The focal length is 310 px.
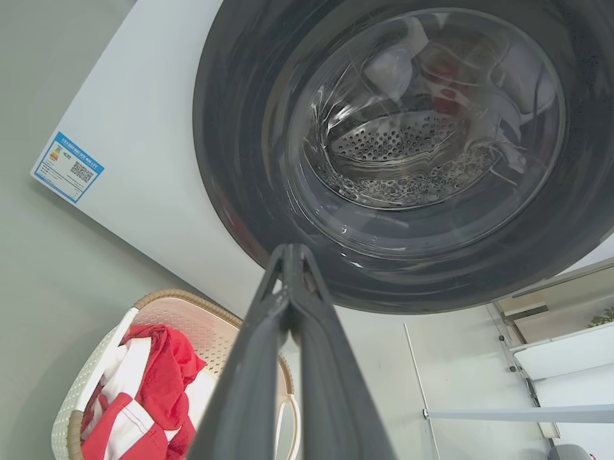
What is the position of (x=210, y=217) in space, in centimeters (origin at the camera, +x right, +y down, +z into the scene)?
(-14.2, -1.9, 45.4)

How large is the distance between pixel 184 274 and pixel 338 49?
43.9cm

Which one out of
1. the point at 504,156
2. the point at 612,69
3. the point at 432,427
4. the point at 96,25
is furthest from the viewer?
the point at 432,427

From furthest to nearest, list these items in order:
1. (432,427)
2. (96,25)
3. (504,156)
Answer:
(432,427)
(96,25)
(504,156)

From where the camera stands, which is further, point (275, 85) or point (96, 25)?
point (96, 25)

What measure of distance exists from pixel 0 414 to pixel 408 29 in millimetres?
604

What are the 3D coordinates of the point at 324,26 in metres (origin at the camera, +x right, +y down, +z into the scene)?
(0.016, -0.184, 0.287)

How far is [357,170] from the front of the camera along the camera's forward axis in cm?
43.3

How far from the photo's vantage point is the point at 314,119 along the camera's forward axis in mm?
374

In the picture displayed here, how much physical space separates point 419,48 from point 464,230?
24.6cm

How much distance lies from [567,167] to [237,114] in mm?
362

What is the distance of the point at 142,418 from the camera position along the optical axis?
0.36 m

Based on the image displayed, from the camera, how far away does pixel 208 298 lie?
0.61 meters

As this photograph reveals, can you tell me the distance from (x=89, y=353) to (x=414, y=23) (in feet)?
1.86

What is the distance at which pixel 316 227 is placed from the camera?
443 mm

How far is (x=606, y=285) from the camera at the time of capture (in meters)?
3.40

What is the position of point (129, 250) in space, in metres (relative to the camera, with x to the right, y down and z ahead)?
(-0.325, 0.036, 0.548)

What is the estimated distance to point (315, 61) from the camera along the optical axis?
31.4cm

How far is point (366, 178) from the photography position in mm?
441

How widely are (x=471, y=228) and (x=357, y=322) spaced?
76.3 centimetres

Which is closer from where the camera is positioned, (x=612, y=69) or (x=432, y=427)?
(x=612, y=69)

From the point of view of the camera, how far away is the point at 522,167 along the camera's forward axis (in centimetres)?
37.7

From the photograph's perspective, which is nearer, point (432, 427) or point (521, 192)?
point (521, 192)
